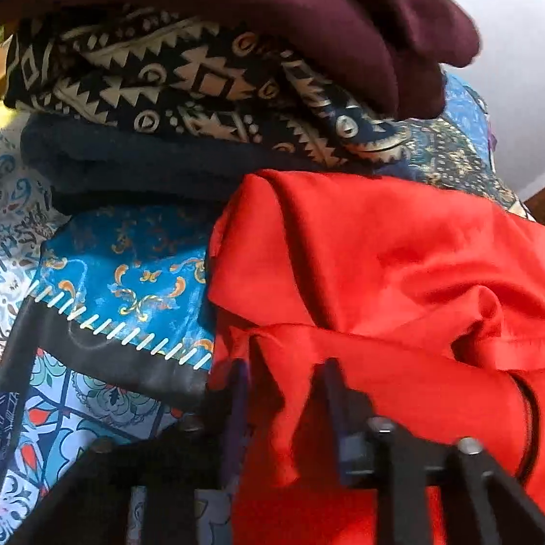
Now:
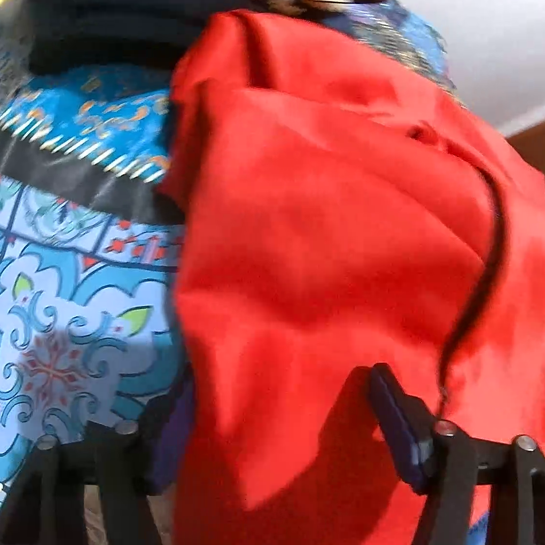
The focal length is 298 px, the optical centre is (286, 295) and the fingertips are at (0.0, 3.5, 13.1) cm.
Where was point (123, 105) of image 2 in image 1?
[160, 272]
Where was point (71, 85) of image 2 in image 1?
[100, 245]
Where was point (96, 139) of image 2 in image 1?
[136, 323]
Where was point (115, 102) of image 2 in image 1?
[150, 265]
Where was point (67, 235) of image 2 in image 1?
[121, 417]
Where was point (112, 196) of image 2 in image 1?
[161, 381]
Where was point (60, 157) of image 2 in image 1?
[102, 341]
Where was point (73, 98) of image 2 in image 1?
[104, 263]
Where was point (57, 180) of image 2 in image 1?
[102, 366]
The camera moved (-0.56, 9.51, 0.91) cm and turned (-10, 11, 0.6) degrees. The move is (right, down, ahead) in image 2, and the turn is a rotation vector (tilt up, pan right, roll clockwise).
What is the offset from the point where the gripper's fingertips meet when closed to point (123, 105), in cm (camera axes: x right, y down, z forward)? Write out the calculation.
Same point in image 1: (160, 272)
Lens distortion: too large to triangulate
Depth by eye ≈ 16.6 cm
Right of the camera ≈ -12.2 cm
Down from the camera ≈ -14.4 cm
Offset = (right, down, depth) − fingertips = (-12.2, -14.4, 16.6) − (0.0, 3.5, 13.1) = (-12.2, -17.9, 3.5) cm
Between the fingers? no
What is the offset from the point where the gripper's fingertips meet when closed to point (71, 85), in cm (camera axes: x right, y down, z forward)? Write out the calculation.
Same point in image 1: (100, 245)
Lens distortion: too large to triangulate
Depth by eye ≈ 13.8 cm
Right of the camera ≈ -16.4 cm
Down from the camera ≈ -16.0 cm
Offset = (right, down, depth) − fingertips = (-16.4, -16.0, 13.8) − (0.0, 3.5, 13.1) = (-16.4, -19.5, 0.7) cm
Between the fingers? no
